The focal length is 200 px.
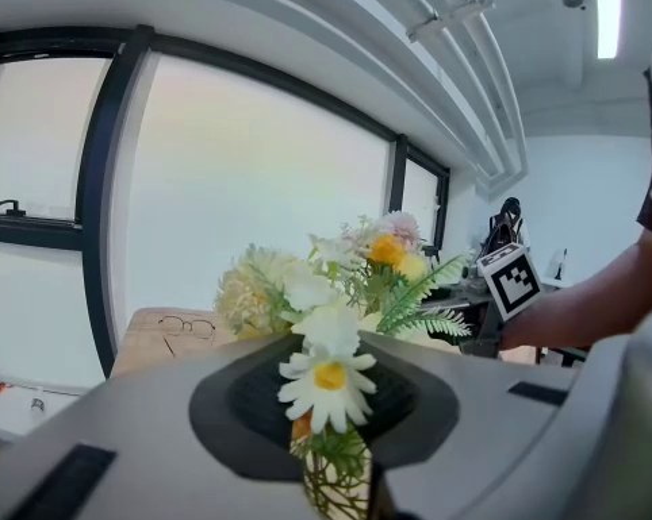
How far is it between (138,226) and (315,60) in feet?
3.538

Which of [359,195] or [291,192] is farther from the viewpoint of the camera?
[359,195]

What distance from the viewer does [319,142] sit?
3.429 feet

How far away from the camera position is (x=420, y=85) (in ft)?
3.101

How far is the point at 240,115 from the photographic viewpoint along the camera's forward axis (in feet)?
2.517

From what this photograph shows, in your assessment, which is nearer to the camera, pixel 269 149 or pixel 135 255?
pixel 135 255

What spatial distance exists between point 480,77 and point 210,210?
68.26 inches

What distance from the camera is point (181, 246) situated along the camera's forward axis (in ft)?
2.594

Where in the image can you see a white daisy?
(328,374)

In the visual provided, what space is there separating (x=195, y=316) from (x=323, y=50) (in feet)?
3.615

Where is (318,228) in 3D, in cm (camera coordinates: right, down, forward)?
(-4.3, -18.1, 118.0)

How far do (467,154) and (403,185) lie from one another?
809 mm

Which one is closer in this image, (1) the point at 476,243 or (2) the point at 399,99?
(2) the point at 399,99

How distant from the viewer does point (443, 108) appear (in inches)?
44.84

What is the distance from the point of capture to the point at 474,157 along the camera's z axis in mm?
1656

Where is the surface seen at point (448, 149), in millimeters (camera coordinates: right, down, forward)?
(1025, -876, 1389)

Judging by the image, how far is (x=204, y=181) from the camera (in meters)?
0.774

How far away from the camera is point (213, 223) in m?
0.845
